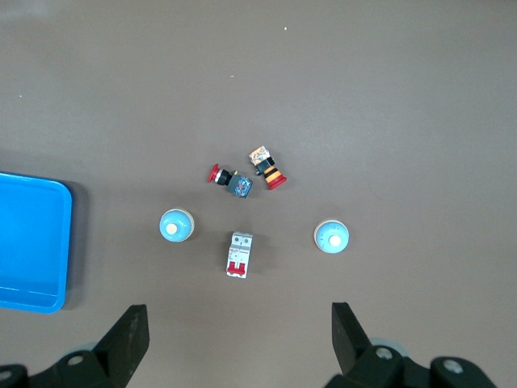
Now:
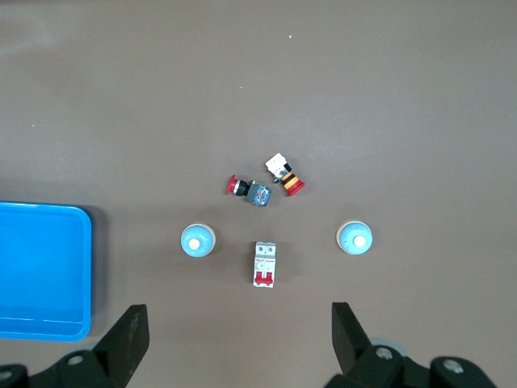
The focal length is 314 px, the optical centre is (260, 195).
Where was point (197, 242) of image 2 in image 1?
[175, 227]
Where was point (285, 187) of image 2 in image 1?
[267, 180]
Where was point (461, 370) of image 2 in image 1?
on the gripper
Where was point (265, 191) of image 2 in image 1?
[246, 183]
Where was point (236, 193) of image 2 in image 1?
[217, 182]
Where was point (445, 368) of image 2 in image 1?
on the gripper
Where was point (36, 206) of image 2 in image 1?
[19, 177]
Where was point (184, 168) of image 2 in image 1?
[168, 152]
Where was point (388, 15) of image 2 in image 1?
[386, 16]
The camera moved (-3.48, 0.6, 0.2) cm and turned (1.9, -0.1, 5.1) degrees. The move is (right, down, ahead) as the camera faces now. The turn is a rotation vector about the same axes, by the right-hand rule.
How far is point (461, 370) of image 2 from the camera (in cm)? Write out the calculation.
Match in image 1: it moves with the camera, so can't triangulate
Depth: about 9.2 cm
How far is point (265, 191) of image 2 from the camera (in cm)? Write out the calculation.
Match in image 1: (246, 183)
Lens distortion: small
Corrected for the turn = (246, 183) rotated by (-1.9, 0.1, -5.1) degrees = (246, 195)
Parallax in x = 246 - 265 = -19 px
Pixels from centre = 246 - 260 = -14 px
Depth = (focal length * move right - pixels from centre * move ahead) / parallax = (314 * (-3.48) - (-14) * 0.2) / (-19) = (-1092.72 - (-2.8)) / (-19) = -1089.92 / (-19) = 57.4 cm
